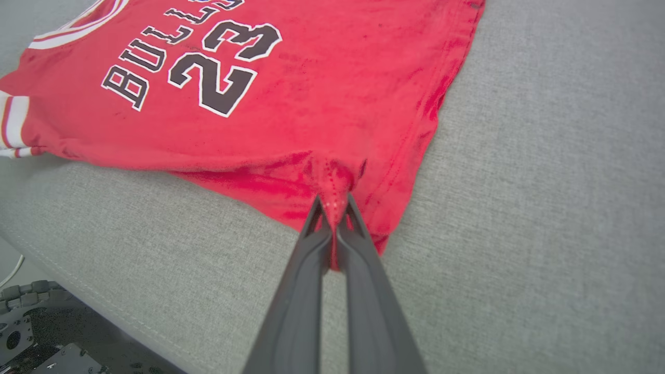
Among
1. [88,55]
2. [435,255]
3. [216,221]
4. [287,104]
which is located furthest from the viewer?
[88,55]

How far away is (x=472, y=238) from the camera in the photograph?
148 millimetres

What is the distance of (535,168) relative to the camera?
0.520ft

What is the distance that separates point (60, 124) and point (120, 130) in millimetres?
74

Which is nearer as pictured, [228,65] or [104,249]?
[104,249]

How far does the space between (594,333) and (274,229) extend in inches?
7.36

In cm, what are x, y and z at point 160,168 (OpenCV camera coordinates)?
(-12.3, -1.1, 18.2)

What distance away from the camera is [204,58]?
22.3 centimetres

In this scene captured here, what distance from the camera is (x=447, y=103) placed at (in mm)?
182

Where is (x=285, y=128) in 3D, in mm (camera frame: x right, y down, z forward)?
(-33, -41, 186)

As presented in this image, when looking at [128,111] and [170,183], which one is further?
[128,111]

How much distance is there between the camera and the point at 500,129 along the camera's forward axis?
6.73 inches

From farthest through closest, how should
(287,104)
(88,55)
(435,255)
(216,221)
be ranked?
(88,55) > (287,104) > (216,221) > (435,255)

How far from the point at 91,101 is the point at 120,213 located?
0.408ft

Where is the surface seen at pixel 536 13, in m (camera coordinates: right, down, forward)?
(0.190, -0.156, 0.223)

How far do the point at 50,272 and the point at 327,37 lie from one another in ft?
0.945

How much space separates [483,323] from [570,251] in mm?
66

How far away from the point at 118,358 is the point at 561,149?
576 millimetres

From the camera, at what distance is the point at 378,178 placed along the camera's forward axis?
6.39 inches

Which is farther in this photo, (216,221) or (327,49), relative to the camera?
(327,49)

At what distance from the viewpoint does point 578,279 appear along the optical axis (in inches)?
5.28

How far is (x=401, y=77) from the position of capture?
19.2 cm

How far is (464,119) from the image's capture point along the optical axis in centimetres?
17.6
